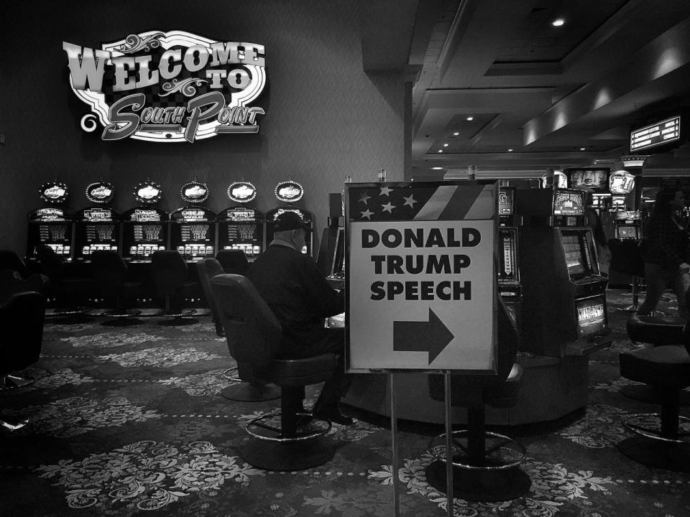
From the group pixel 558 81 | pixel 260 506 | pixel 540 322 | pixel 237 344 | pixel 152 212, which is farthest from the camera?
pixel 558 81

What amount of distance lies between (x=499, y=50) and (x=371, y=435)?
5.77 metres

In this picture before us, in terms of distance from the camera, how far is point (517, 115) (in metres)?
10.9

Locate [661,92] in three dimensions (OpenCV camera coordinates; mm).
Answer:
(4663, -2440, 7887)

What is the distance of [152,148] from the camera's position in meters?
7.36

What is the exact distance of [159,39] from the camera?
283 inches

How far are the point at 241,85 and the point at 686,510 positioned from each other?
6.61m

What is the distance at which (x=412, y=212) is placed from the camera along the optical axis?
152 centimetres

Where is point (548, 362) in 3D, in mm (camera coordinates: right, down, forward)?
(1092, 559, 2881)

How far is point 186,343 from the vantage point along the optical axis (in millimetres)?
5176

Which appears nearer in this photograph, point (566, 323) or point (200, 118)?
point (566, 323)

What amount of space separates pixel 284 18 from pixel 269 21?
220 millimetres

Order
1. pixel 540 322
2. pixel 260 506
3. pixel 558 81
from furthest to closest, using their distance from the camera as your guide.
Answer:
1. pixel 558 81
2. pixel 540 322
3. pixel 260 506

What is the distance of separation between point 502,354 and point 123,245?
19.7 feet

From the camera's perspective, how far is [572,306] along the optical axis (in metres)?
2.81

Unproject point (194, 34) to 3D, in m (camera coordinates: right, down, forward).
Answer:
(-2.01, -3.00, 7.16)

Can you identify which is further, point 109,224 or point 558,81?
point 558,81

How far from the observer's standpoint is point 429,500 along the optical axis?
2146mm

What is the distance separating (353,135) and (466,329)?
590cm

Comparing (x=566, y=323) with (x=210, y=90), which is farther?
(x=210, y=90)

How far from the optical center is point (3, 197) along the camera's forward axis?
7.41 meters

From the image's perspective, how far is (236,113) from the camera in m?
7.09

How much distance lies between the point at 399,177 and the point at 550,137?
653 cm
